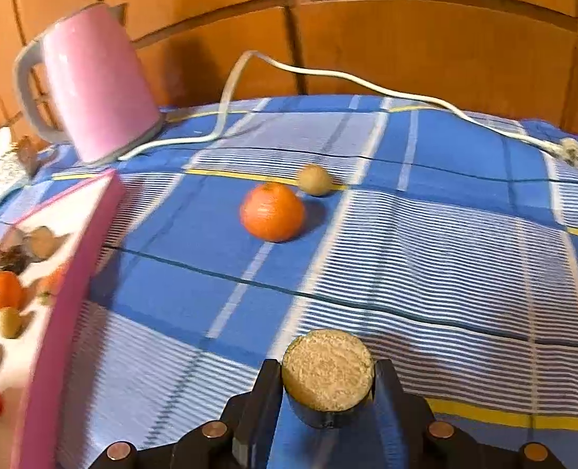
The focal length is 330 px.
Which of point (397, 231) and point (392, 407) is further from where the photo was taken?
point (397, 231)

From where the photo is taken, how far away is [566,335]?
123 millimetres

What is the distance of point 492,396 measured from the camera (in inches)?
4.46

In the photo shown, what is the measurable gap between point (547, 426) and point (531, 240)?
132 millimetres

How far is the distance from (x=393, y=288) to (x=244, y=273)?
91mm

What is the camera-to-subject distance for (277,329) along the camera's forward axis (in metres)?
0.166

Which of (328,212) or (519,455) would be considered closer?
(519,455)

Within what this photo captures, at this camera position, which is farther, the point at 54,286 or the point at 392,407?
the point at 54,286

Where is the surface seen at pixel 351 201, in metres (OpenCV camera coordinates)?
(0.046, -0.025, 0.239)

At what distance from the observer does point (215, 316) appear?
0.589ft

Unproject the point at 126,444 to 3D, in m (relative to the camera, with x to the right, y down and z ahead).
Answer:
(-0.043, 0.050, 0.061)

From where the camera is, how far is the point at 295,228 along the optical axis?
0.695ft

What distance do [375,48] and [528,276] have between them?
34.9cm

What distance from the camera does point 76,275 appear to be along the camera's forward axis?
0.202 meters

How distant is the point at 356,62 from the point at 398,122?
0.139 meters

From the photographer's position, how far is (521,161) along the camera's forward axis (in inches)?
8.87

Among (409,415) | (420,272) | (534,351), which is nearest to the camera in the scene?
(409,415)

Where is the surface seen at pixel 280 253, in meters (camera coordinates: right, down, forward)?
(-0.005, 0.013, 0.210)

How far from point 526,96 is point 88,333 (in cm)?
52.5

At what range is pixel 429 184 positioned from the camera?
9.49 inches

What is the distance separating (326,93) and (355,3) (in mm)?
144

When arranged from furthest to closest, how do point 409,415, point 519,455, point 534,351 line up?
point 534,351 > point 409,415 > point 519,455

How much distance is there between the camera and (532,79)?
0.967 feet
